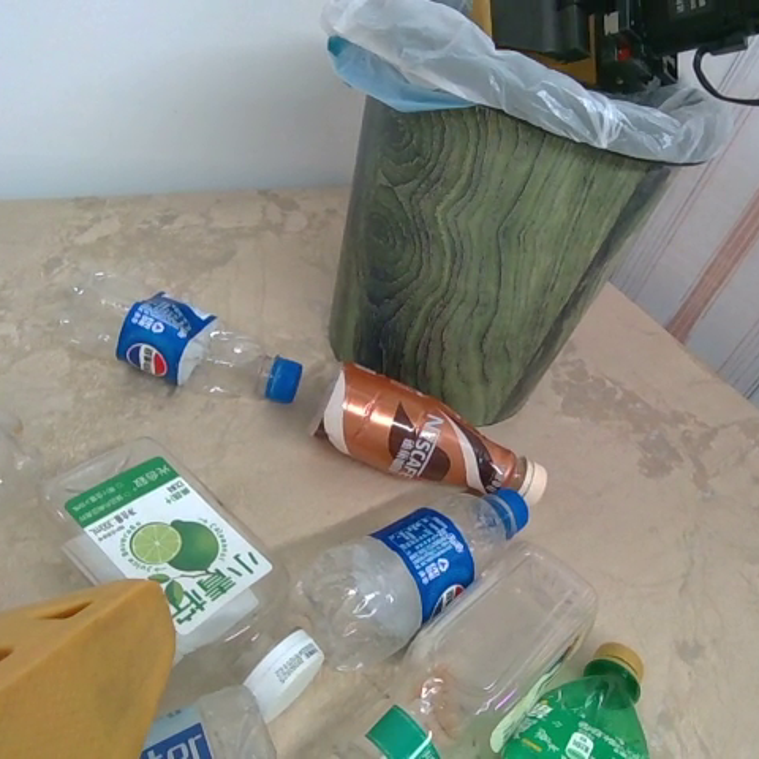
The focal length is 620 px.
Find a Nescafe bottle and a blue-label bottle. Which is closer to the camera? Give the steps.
Nescafe bottle: pixel (410, 440), depth ~ 39.5 cm
Blue-label bottle: pixel (402, 573), depth ~ 31.4 cm
Compare the depths: 31.4 < 39.5
Answer: blue-label bottle
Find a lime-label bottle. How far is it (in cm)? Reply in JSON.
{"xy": [165, 546], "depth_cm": 29.8}
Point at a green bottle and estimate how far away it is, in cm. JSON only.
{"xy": [584, 720], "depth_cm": 30.9}
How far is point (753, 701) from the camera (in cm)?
39.2
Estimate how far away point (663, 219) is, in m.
0.770
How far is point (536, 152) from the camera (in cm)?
32.4
